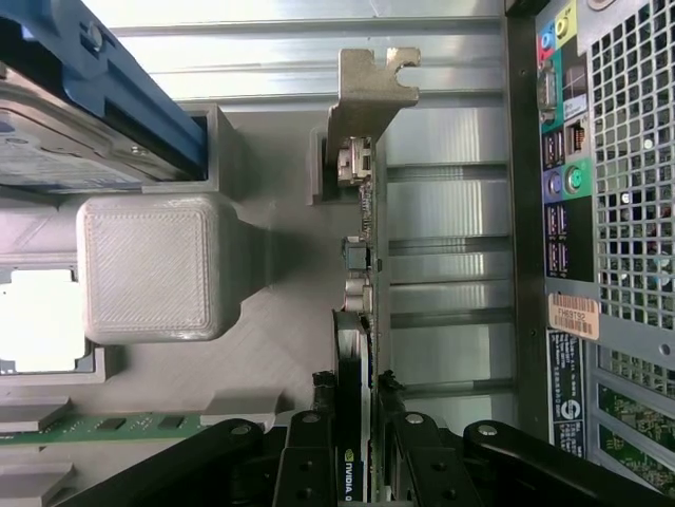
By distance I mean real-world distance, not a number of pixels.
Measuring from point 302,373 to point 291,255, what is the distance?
0.064m

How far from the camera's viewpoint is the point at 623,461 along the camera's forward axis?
19.0 cm

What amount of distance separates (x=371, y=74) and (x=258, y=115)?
0.442 feet

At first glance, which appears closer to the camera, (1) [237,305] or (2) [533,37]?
(1) [237,305]

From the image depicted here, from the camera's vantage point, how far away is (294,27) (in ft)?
0.733

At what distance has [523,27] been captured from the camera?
20.9 cm

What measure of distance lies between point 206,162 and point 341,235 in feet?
0.255

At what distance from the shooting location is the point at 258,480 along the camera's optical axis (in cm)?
9.5

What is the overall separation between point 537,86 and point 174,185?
0.592 feet

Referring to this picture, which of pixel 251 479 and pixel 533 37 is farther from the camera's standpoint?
pixel 533 37

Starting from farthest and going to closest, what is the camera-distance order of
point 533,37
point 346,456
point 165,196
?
point 533,37
point 346,456
point 165,196

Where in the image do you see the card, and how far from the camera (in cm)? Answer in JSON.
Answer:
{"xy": [365, 275], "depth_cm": 14.9}

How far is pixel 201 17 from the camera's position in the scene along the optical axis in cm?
22.2

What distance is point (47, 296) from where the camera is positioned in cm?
20.0

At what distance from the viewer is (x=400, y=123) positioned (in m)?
0.227

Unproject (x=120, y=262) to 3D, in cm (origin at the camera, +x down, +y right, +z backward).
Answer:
(0.1, -4.1, -7.9)

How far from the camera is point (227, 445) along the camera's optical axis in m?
0.093

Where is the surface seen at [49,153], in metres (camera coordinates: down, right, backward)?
(-0.033, -0.091, -0.130)
